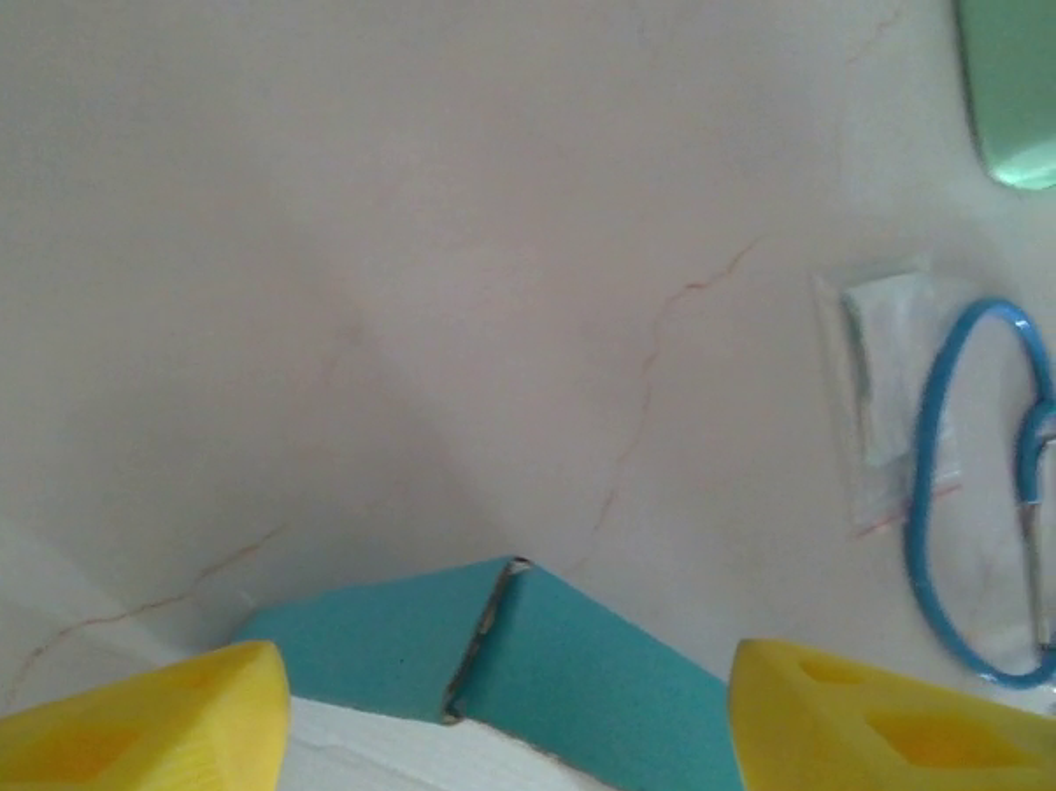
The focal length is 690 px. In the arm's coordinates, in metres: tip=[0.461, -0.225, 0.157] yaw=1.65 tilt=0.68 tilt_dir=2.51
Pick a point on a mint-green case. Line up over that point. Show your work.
Mint-green case: pixel (1007, 35)
Going straight down, the gripper lands at: (470, 655)
Offset right in the picture ~ 0.346 m
Offset up in the picture ~ 0.241 m
Picture right, in the arm's axes = (cos(yaw), sin(yaw)) = (cos(1.65), sin(1.65)) = (-0.079, 0.997)
Picture up, in the arm's axes = (-sin(yaw), cos(yaw)) = (-0.997, -0.079)
Move = offset right * picture right + offset up * picture up = 0.346 * (-0.079, 0.997) + 0.241 * (-0.997, -0.079) = (-0.268, 0.326) m
Goal = tip + move = (0.461, -0.225) + (-0.268, 0.326) = (0.193, 0.101) m
Distance to move = sqrt((-0.268)**2 + 0.326**2) = 0.422 m
Lined up already (within 0.02 m)? 0.422 >= 0.02, so no
